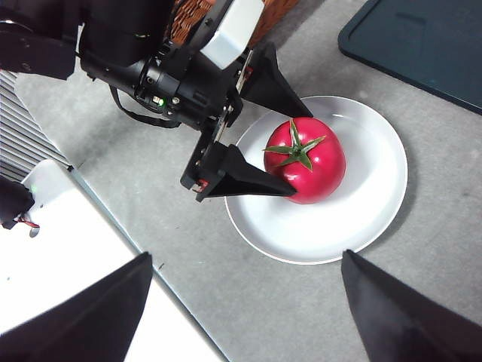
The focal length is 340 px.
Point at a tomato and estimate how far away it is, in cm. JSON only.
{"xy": [303, 152], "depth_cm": 29.0}
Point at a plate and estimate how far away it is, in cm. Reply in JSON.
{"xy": [294, 233], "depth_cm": 34.1}
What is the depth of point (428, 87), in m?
0.346
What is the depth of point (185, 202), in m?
0.408
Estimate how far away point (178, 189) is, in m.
0.420
